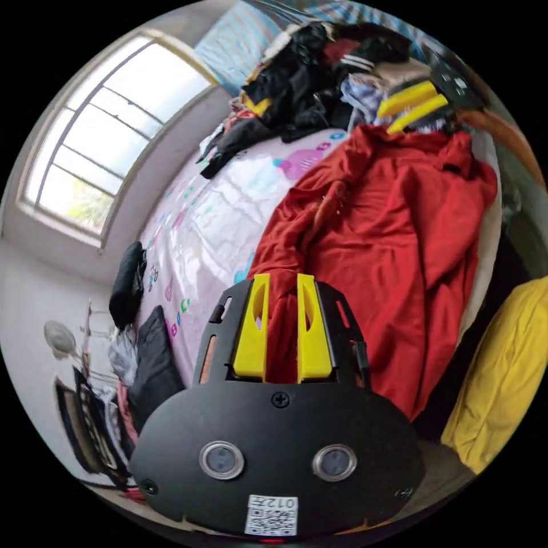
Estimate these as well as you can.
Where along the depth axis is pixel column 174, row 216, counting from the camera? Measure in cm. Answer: 101.4
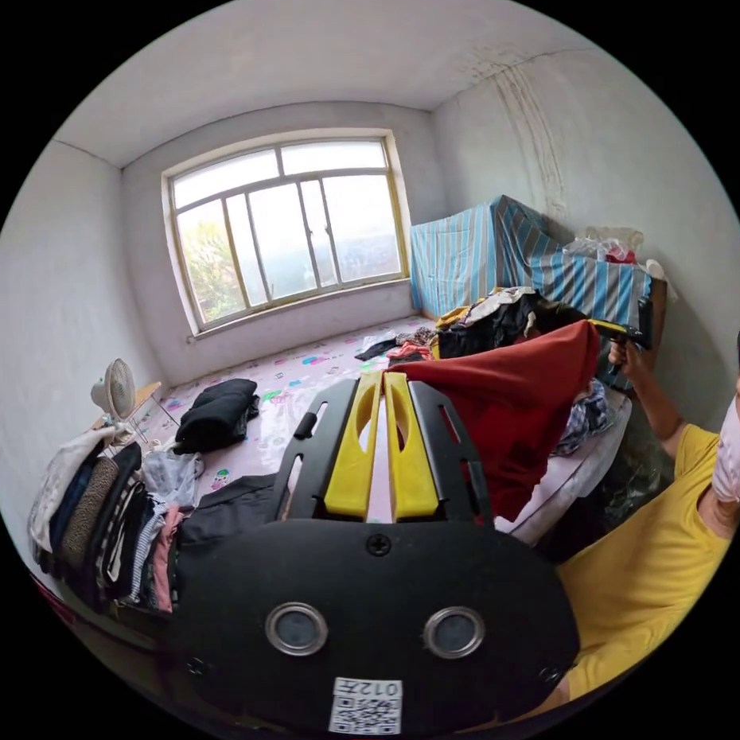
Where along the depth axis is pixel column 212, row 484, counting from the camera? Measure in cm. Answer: 95.2
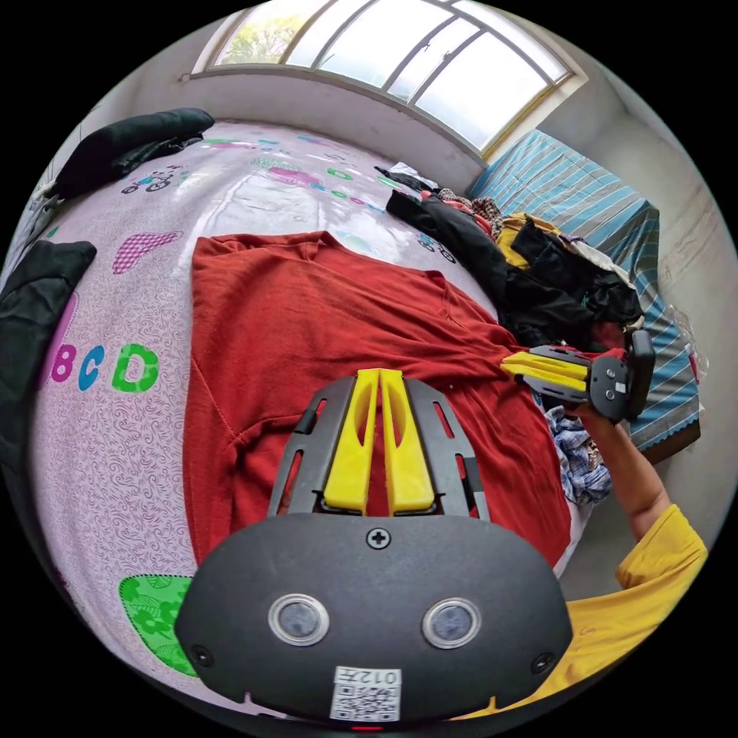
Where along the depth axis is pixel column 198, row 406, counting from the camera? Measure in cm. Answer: 15.5
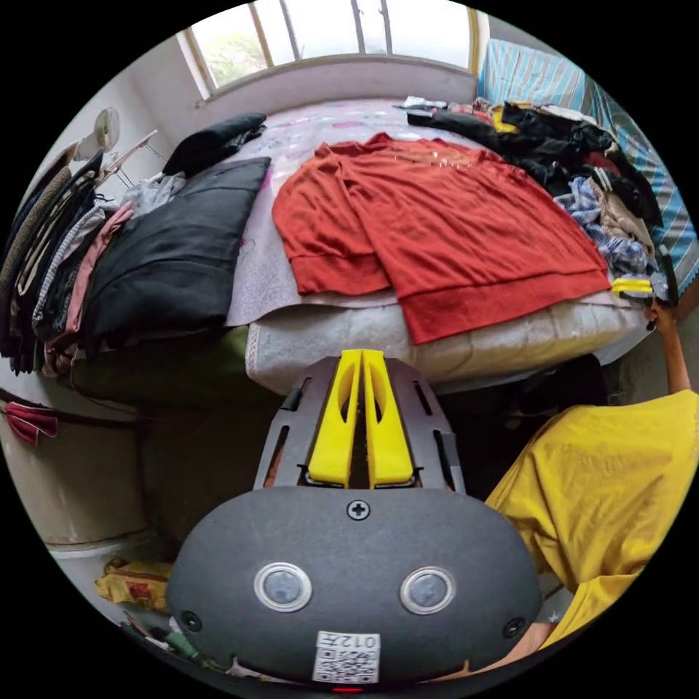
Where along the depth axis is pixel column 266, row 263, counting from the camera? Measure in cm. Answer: 34.1
